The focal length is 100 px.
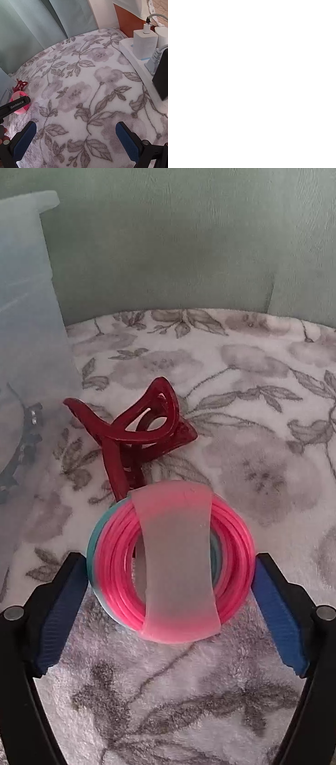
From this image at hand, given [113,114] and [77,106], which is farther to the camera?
[77,106]

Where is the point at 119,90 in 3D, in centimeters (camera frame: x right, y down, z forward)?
(6.6, 1.1, 16.9)

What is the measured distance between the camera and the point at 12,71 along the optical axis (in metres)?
0.444

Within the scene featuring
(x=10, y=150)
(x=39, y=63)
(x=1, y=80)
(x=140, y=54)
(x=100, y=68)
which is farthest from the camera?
(x=39, y=63)

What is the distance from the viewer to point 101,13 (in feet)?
0.970

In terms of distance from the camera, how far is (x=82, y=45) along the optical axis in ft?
1.012

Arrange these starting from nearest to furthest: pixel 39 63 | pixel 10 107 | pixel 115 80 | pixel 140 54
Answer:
pixel 10 107 → pixel 140 54 → pixel 115 80 → pixel 39 63

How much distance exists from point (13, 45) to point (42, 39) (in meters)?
0.136

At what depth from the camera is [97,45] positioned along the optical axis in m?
0.280

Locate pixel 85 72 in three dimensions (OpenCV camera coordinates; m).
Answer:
(0.004, -0.028, 0.228)

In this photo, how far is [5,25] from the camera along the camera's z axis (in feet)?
0.729

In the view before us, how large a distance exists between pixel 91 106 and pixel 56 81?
125 mm

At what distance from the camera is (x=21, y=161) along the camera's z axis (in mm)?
138

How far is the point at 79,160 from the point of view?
119mm

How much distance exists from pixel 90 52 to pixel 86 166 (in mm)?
268

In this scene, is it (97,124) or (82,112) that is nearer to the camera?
(97,124)

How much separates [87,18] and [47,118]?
36.2 cm

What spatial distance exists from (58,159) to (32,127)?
9.8 cm

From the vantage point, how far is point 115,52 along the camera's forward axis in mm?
232

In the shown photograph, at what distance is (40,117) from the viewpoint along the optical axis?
0.648 ft

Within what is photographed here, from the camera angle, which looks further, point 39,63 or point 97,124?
point 39,63

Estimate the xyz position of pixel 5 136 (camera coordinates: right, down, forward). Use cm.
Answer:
(-14.9, 9.9, 11.7)

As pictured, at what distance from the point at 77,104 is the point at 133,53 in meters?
0.154
